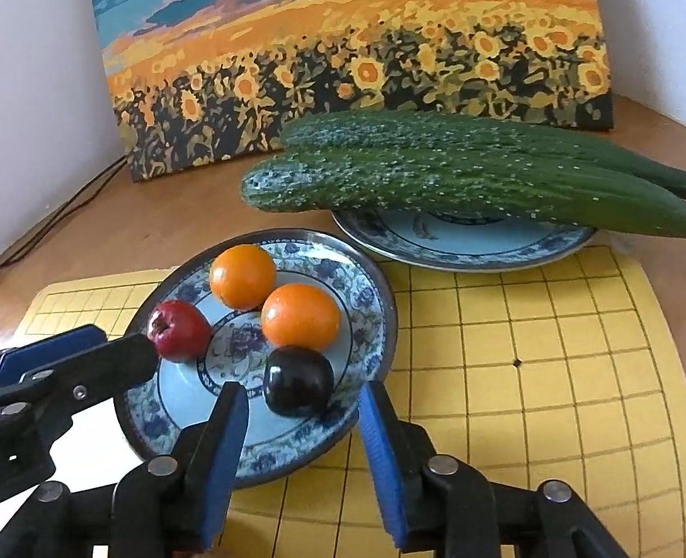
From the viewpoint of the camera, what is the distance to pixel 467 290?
0.19m

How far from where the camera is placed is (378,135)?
8.55 inches

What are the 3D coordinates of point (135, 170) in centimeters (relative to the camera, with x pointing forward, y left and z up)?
(37.8, 23.0, 12.5)

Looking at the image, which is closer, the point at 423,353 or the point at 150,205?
the point at 423,353

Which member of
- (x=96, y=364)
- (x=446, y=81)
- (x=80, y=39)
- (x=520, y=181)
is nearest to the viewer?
(x=96, y=364)

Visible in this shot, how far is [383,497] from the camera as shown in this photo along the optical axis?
8.1cm

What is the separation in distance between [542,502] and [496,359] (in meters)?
0.10

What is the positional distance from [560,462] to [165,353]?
18.2 centimetres

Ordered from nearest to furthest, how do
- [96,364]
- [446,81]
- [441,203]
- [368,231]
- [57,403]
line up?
[57,403]
[96,364]
[441,203]
[368,231]
[446,81]

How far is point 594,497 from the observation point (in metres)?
0.11

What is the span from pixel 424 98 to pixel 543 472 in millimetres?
284

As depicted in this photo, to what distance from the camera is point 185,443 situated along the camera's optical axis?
83 mm

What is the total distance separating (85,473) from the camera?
0.498 ft

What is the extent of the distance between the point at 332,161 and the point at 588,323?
0.15m

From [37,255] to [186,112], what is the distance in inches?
9.78

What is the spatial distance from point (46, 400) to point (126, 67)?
382mm

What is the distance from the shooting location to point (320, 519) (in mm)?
127

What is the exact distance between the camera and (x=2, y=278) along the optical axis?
13.62 inches

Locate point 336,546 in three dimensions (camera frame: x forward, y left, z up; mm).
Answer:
(118, 0, -98)

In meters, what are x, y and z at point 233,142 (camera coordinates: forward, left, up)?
(0.345, 0.103, 0.132)

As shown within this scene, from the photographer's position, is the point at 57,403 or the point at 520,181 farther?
the point at 520,181

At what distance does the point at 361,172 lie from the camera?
0.19m

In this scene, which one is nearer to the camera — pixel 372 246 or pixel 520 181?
pixel 520 181
